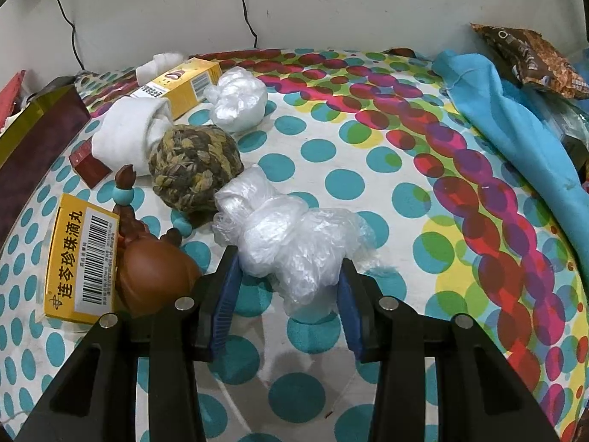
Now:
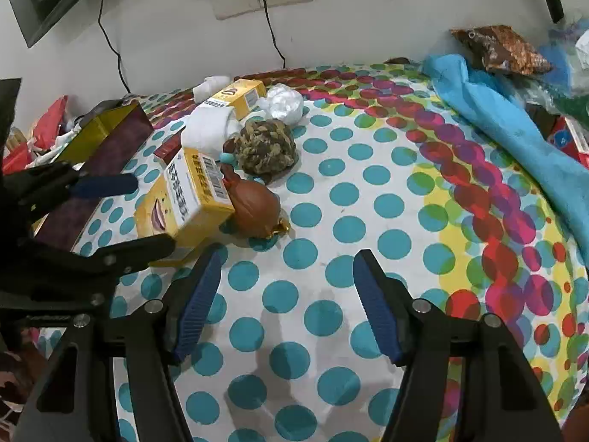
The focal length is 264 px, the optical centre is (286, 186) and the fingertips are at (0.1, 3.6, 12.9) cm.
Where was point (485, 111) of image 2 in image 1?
[527, 142]
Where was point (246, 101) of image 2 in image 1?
[193, 89]
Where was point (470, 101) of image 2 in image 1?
[504, 122]
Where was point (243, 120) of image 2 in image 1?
[181, 119]
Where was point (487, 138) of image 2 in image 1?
[520, 178]
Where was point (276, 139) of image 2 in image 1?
[207, 163]
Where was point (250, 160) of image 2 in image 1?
[165, 195]
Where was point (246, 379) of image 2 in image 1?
out of view
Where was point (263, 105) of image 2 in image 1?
[211, 97]
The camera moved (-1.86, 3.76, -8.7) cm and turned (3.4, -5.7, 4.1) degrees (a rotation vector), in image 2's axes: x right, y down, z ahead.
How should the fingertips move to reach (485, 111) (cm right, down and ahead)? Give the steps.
Same point in image 1: (527, 142)
Lens distortion: too large to triangulate
Depth by eye ≈ 19.2 cm
Right of the camera ≈ 19.2 cm
Down from the camera ≈ -7.2 cm
From the fingertips = (right, down, depth) - fingertips = (19.2, -7.2, 19.2) - (0.1, 3.6, 12.9) = (19.1, -10.8, 6.3) cm
Between the fingers? no
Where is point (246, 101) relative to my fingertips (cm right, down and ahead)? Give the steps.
Same point in image 1: (193, 89)
Lens distortion: too large to triangulate
Depth by eye ≈ 32.7 cm
Right of the camera ≈ -5.2 cm
Down from the camera ≈ -10.9 cm
From the fingertips = (right, down, depth) - fingertips = (-5.2, -10.9, 32.7) - (0.1, 3.6, 12.9) = (-5.3, -14.5, 19.8) cm
Between the fingers? no
